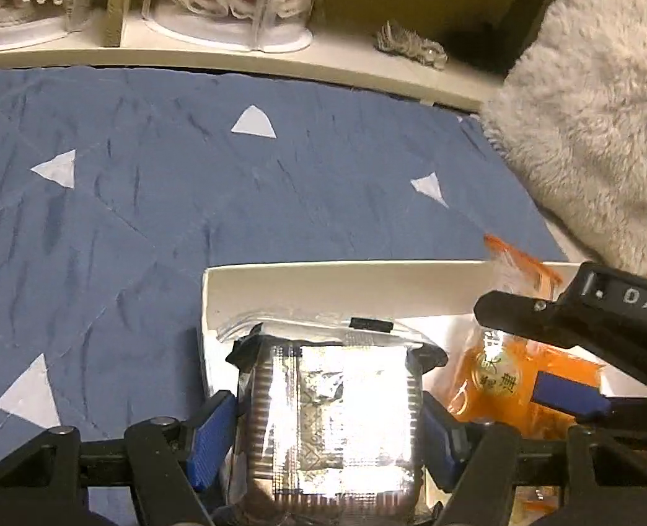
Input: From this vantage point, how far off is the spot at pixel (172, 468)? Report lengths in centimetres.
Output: Its depth is about 7.7 centimetres.
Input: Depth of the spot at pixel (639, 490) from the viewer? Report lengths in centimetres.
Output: About 5.9 centimetres from the camera.
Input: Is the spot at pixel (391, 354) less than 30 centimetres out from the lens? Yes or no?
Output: yes
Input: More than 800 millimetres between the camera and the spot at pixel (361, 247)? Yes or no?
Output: no
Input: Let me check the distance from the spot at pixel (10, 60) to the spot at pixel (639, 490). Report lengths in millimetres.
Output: Somewhere around 497 millimetres.
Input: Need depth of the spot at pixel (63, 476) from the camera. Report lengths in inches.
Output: 2.8 inches.
